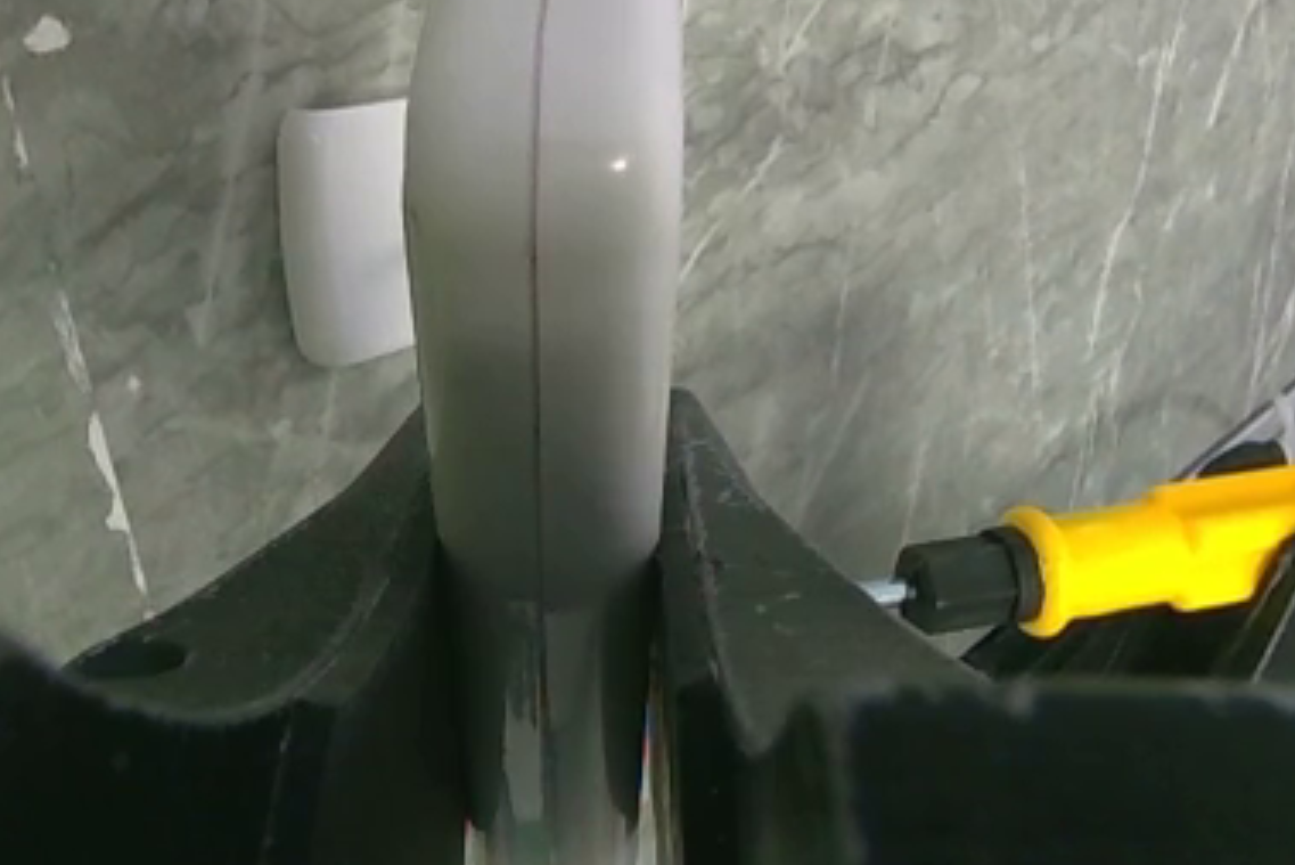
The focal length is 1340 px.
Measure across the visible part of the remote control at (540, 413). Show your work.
True span ~ 1.6 cm
Edge pixels: (425, 413), (668, 413)
Span in pixels = 668 - 425 = 243 px
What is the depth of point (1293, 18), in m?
0.527
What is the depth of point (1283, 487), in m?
0.210
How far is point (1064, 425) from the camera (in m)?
0.459
